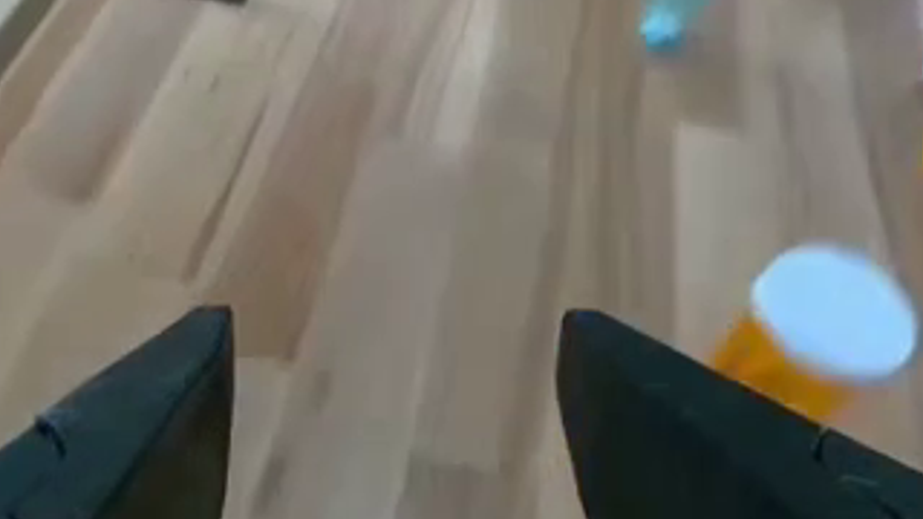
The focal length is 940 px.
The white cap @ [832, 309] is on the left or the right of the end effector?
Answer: right
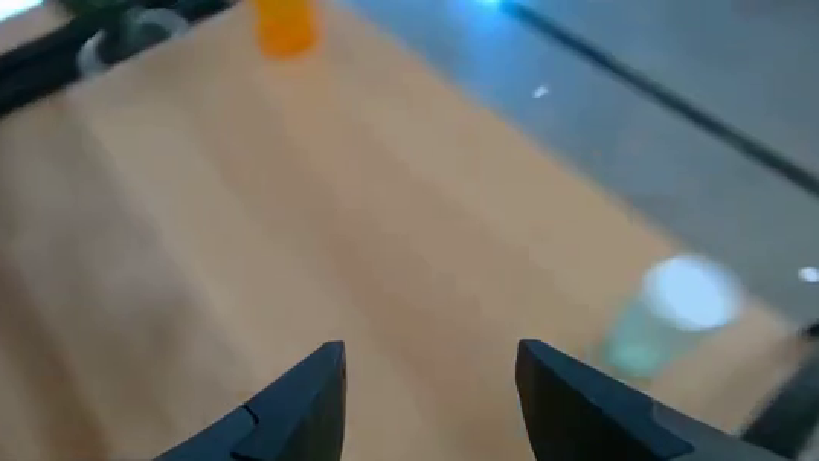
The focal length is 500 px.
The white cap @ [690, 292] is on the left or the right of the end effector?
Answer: right
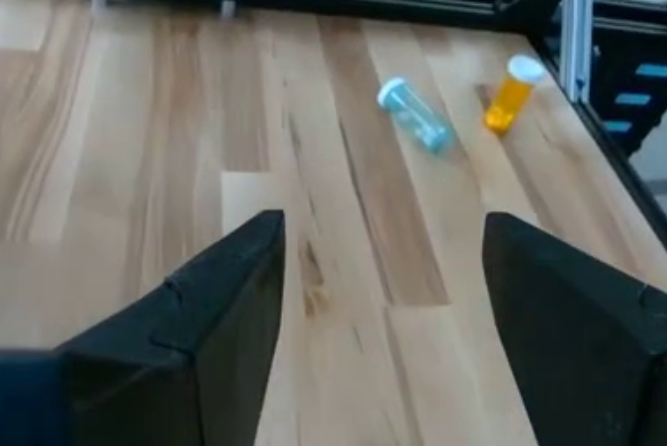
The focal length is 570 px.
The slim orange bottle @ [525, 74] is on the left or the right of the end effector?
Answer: right
